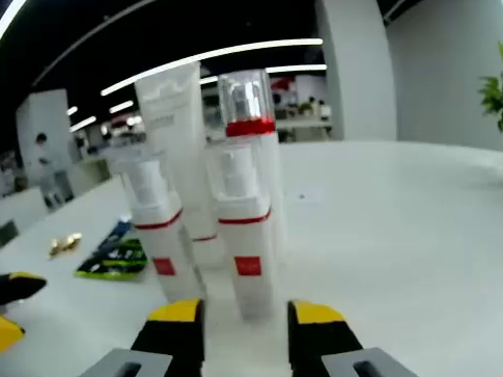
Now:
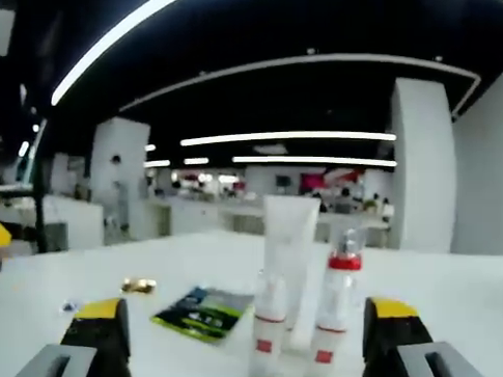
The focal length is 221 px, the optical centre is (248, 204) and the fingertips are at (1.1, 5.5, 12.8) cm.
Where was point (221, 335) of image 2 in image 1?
[141, 267]
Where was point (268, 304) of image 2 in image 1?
[145, 204]
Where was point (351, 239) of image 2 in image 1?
[249, 94]
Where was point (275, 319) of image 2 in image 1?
[160, 222]
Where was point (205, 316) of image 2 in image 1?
[125, 250]
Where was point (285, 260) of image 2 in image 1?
[171, 145]
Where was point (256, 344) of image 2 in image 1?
[155, 266]
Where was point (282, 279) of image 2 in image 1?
[154, 161]
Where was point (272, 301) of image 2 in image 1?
[149, 197]
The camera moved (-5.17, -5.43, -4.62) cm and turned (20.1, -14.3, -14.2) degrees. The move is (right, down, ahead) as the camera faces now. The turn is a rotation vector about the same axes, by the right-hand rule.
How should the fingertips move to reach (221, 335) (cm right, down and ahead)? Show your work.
In image 1: (141, 267)
Lens distortion: too large to triangulate
Depth by eye ≈ 26.0 cm
Right of the camera ≈ -3.6 cm
Down from the camera ≈ 17.6 cm
Offset = (right, down, depth) - fingertips = (-3.6, 17.6, 26.0) - (1.1, 5.5, 12.8) = (-4.7, 12.1, 13.2) cm
Would the fingertips close on that exact spot? no
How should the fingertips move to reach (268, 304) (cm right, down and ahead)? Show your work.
In image 1: (145, 204)
Lens distortion: too large to triangulate
Depth by eye ≈ 17.4 cm
Right of the camera ≈ 1.7 cm
Down from the camera ≈ 8.5 cm
Offset = (right, down, depth) - fingertips = (1.7, 8.5, 17.4) - (1.1, 5.5, 12.8) = (0.6, 3.0, 4.6) cm
Would the fingertips close on that exact spot? no
